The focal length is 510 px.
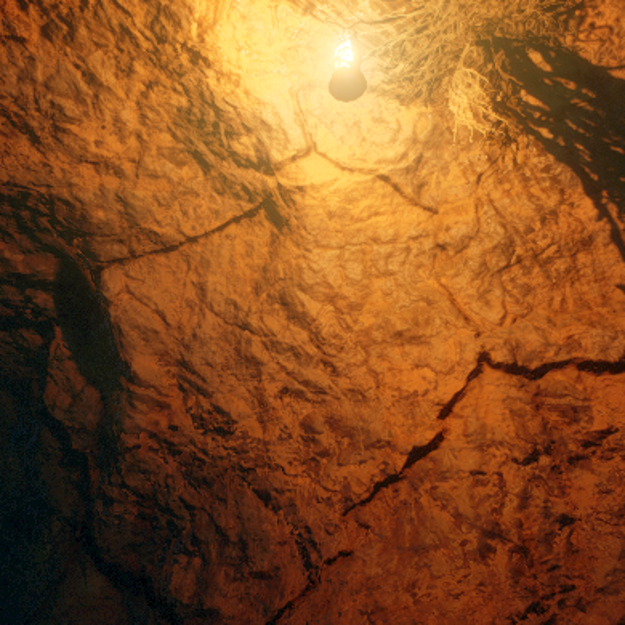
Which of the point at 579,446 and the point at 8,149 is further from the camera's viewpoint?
the point at 8,149

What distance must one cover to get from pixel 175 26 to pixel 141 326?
8.82 feet

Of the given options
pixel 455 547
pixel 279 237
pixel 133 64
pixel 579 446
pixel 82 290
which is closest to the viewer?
pixel 455 547

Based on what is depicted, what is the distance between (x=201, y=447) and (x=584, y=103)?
4.44 m

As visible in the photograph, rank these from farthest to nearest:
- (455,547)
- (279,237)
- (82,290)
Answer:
(82,290) → (279,237) → (455,547)

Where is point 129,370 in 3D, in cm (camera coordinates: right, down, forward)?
(-183, 58, 502)

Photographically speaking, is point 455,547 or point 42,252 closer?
point 455,547

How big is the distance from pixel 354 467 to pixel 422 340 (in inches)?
46.1

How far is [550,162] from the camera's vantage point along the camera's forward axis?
14.0ft

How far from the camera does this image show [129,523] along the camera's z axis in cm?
480

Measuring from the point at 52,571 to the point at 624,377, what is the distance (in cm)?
517

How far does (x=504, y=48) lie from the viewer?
13.7 feet

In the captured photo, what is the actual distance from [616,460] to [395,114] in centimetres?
315

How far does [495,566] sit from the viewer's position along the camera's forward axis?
126 inches

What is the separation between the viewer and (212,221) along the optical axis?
4.96m

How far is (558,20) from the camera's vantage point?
4.01 metres

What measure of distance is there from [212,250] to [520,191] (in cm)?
284

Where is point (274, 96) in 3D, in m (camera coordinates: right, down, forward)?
(-0.31, -1.76, 4.15)

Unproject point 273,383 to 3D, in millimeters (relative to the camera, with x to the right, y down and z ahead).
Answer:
(-375, 662, 4772)

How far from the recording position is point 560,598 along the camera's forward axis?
10.3ft

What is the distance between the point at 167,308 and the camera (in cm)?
511

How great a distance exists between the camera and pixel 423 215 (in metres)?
4.61

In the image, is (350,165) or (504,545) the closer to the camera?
(504,545)
